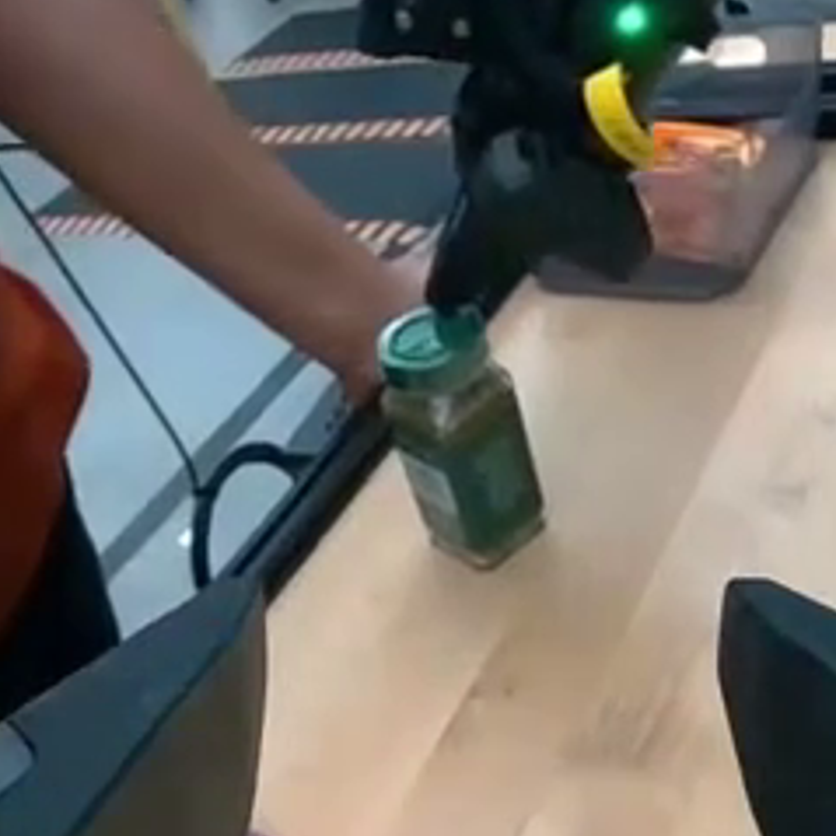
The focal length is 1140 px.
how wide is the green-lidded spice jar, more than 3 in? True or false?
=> false
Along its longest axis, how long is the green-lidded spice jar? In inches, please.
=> I'd say 4.6 in.
